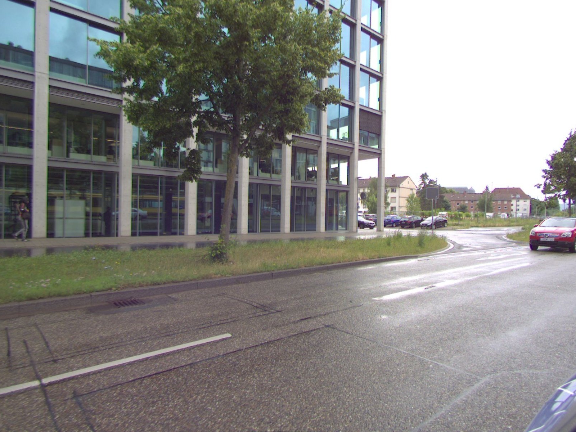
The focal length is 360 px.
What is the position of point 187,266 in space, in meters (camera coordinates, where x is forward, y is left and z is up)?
(8.92, 2.51, -1.22)

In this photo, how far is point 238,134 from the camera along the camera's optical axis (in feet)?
33.3

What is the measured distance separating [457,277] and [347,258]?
133 inches

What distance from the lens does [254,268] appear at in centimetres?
888

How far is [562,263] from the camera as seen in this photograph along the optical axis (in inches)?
466

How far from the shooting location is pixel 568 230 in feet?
53.0

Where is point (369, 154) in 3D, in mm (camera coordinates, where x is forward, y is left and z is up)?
(32982, -7479, 5425)

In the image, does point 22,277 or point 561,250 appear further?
point 561,250

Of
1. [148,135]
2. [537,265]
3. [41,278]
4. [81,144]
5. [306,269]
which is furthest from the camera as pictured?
[81,144]

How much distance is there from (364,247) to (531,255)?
6.40 m

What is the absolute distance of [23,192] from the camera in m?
17.3

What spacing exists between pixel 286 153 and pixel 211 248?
1687 cm

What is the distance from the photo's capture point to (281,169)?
25991 mm

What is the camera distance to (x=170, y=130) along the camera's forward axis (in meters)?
11.5

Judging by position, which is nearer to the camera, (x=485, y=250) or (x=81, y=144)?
(x=485, y=250)

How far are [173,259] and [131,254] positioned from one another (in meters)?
1.72

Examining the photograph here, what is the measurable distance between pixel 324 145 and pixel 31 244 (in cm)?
2032

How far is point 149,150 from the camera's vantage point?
10.9 m

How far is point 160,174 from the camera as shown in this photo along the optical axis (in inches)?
847

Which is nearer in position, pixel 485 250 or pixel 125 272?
pixel 125 272

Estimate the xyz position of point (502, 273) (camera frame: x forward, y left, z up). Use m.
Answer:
(9.48, -5.63, -1.45)

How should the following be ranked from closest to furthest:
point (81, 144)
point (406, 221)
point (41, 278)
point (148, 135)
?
point (41, 278), point (148, 135), point (81, 144), point (406, 221)

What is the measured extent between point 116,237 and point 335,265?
12.6m
